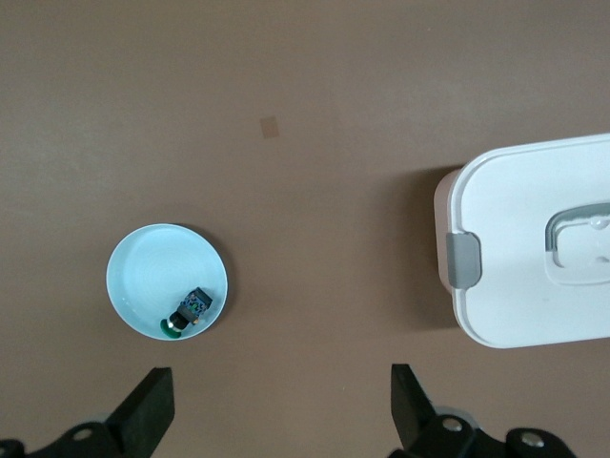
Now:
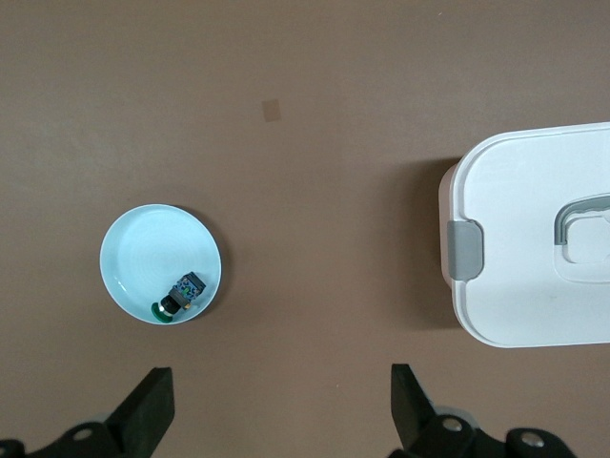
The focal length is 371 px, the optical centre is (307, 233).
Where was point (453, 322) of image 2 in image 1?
[452, 323]
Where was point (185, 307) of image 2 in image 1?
[193, 322]
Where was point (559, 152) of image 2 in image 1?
[547, 165]
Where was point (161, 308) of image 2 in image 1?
[170, 324]
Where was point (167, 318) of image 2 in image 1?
[176, 333]
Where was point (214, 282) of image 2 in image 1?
[221, 296]
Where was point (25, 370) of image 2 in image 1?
[35, 392]
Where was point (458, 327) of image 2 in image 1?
[457, 328]
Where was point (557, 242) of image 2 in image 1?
[548, 249]
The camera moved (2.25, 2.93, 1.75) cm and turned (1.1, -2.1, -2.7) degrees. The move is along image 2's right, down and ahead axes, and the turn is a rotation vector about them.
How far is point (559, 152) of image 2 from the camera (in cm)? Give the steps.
Match in image 1: (547, 165)
Lens distortion: small
Corrected for the turn = (547, 165) rotated by (-1.1, 2.1, 2.7) degrees = (569, 183)
Disparity in y = 183 - 152 = 31 px
Pixels from centre = 183 - 233 = -50 px
Depth = (focal length · move down - pixels from centre · move ahead) / disparity = (371 · 2.93 - (-50) · 1.75) / 31 = (1087.03 - (-87.5)) / 31 = 1174.53 / 31 = 37.9 cm
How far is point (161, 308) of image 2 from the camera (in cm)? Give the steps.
Match in image 1: (170, 324)
Lens distortion: small
Corrected for the turn = (170, 324) rotated by (-1.1, 2.1, 2.7) degrees = (180, 324)
Disparity in x = 180 - 161 = 19 px
Pixels from centre = 180 - 307 = -127 px
Depth = (focal length · move right - pixels from centre · move ahead) / disparity = (371 · 2.25 - (-127) · 1.75) / 19 = (834.75 - (-222.25)) / 19 = 1057 / 19 = 55.6 cm
